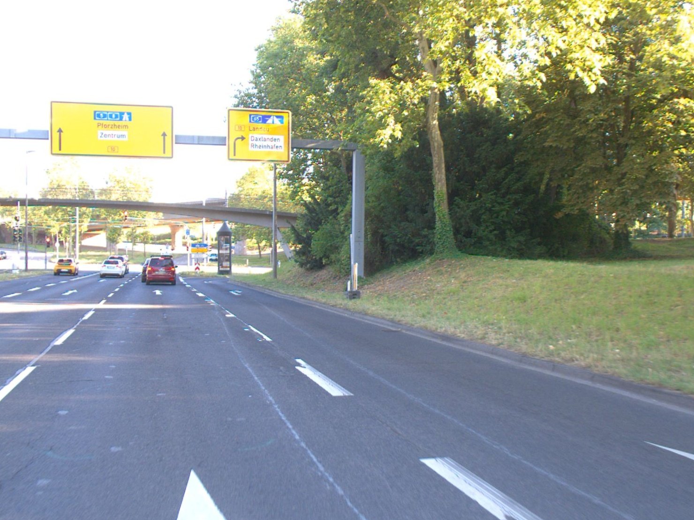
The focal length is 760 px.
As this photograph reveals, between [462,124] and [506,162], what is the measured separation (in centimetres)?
258

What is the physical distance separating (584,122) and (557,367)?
2416 cm

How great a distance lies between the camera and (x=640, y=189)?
85.8ft

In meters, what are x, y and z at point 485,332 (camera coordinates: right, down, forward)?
(2.63, 1.31, 14.36)

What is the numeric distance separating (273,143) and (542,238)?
43.5 feet

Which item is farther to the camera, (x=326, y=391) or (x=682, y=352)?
(x=682, y=352)

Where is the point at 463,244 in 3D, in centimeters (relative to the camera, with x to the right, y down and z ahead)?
(472, -60, 3048)

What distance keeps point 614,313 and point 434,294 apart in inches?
338

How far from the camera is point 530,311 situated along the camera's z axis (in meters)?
16.8

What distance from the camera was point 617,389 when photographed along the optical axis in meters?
9.32

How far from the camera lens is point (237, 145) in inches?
1168

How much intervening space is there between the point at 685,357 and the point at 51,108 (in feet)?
81.4

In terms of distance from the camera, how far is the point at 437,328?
626 inches

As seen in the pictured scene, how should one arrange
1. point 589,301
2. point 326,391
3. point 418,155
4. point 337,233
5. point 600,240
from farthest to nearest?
1. point 337,233
2. point 600,240
3. point 418,155
4. point 589,301
5. point 326,391

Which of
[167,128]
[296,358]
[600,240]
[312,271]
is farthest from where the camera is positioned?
[312,271]

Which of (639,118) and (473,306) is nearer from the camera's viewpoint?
(473,306)

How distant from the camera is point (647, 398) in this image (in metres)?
8.63

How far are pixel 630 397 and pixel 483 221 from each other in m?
22.3

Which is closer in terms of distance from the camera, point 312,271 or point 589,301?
point 589,301

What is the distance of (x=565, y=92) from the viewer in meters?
33.7

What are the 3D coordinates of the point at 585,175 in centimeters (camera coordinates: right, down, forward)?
(890, -299, 2805)

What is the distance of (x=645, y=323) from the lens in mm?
12712

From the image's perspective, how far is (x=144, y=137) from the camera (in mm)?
28957
